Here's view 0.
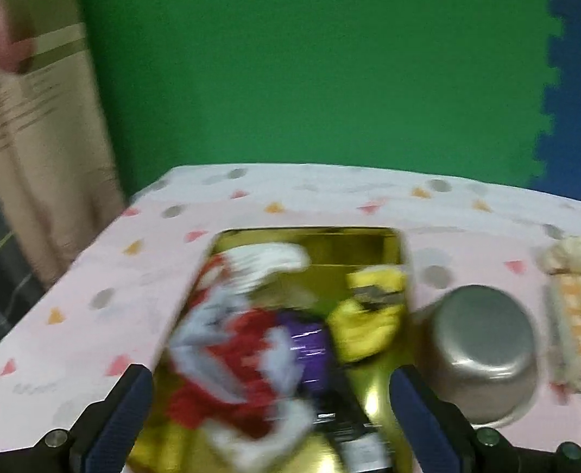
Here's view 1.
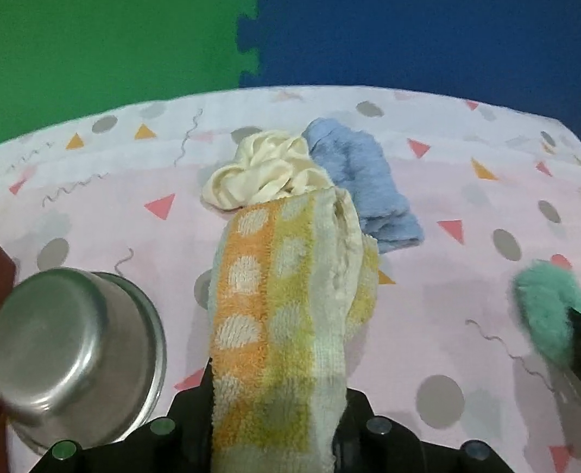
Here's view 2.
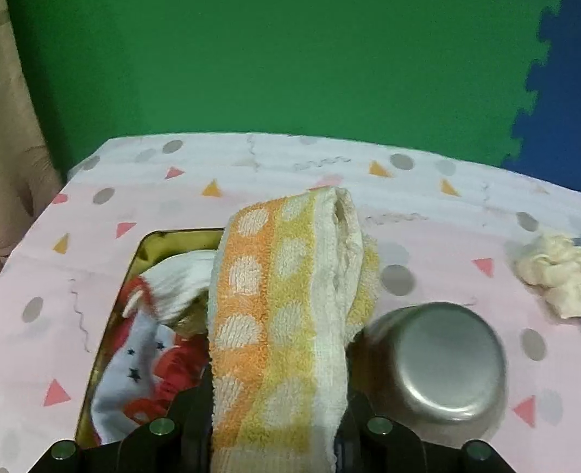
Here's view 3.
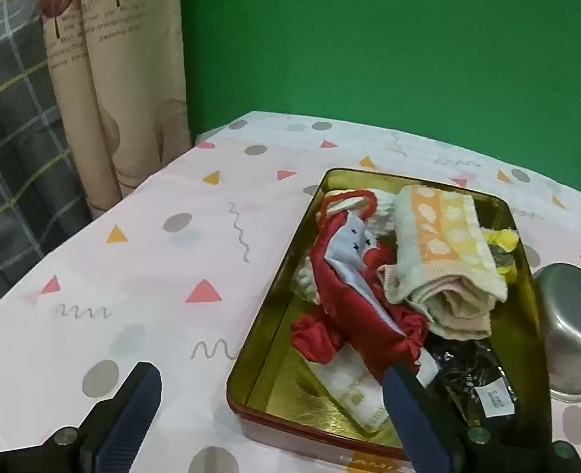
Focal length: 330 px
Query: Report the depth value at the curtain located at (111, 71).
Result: 37.2 cm
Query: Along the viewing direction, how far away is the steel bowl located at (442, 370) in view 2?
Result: 18.1 cm
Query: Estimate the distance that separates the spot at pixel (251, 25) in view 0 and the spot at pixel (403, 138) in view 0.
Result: 28.0 cm
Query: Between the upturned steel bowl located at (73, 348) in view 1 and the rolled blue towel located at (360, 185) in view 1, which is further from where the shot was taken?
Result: The rolled blue towel
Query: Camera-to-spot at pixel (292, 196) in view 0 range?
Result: 45.3 cm
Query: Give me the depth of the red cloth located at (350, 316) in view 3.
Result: 15.1 cm
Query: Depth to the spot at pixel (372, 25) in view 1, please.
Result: 32.9 cm
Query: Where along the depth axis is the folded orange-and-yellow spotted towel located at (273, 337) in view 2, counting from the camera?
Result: 9.8 cm
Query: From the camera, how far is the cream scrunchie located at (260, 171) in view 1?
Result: 21.9 cm
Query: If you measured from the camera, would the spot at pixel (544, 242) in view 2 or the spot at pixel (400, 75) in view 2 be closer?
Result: The spot at pixel (544, 242) in view 2
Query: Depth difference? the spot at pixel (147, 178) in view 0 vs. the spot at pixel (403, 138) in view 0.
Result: 20.9 cm
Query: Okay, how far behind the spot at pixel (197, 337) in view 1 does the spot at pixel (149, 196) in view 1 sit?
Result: 7.1 cm
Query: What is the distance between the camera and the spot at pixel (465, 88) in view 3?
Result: 40.7 cm
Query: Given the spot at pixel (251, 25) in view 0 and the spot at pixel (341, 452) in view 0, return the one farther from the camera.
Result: The spot at pixel (251, 25) in view 0
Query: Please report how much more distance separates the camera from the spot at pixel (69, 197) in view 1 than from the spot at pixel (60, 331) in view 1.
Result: 11.5 cm
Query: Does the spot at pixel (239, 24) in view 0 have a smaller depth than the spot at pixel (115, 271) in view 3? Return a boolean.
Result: False
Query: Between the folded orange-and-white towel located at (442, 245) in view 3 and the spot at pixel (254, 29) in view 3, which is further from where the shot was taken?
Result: The spot at pixel (254, 29) in view 3
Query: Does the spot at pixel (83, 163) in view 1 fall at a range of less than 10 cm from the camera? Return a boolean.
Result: False
